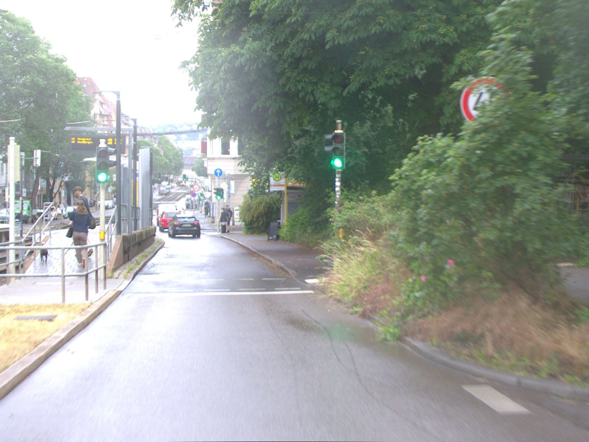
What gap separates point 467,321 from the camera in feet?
41.8

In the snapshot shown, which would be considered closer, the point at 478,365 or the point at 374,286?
the point at 478,365

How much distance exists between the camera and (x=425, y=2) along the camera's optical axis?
28500mm

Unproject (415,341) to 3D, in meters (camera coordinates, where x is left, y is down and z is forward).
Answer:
(-1.35, 1.34, 14.10)

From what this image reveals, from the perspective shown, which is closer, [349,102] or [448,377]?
[448,377]

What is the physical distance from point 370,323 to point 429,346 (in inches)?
165

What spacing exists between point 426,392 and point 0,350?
520cm

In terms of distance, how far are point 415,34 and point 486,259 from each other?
22.0 meters

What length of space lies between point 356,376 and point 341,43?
1738 cm

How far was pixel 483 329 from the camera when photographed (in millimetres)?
12562

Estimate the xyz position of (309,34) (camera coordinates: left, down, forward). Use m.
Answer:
(-0.37, -4.58, 31.13)

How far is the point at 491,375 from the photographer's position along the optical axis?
11455 mm

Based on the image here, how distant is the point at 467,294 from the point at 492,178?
6.89ft

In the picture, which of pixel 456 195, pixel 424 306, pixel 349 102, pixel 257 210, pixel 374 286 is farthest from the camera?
pixel 257 210

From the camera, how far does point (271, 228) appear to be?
7855 cm

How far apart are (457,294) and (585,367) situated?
2.51 metres

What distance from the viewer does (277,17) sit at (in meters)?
30.1

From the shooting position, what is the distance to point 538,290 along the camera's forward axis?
12.4 m

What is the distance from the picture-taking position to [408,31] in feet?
94.1

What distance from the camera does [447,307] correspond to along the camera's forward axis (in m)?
12.6

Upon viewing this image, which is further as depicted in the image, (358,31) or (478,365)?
(358,31)

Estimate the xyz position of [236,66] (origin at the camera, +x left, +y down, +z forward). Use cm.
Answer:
(145, -381, 3133)

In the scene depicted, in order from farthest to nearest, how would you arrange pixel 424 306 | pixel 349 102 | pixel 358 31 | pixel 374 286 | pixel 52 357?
pixel 349 102, pixel 358 31, pixel 374 286, pixel 424 306, pixel 52 357
